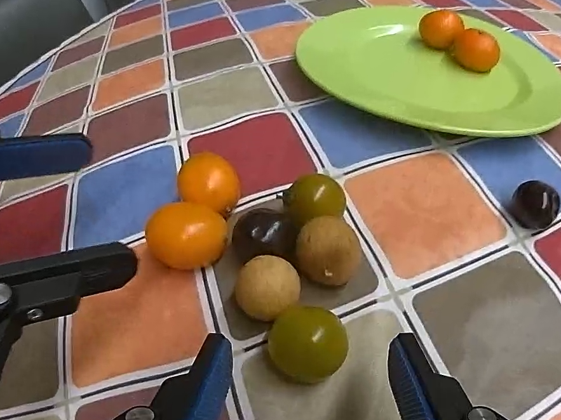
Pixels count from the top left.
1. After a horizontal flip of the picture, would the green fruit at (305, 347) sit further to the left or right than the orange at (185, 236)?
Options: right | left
left
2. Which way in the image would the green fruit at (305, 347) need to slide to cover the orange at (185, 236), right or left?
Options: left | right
left
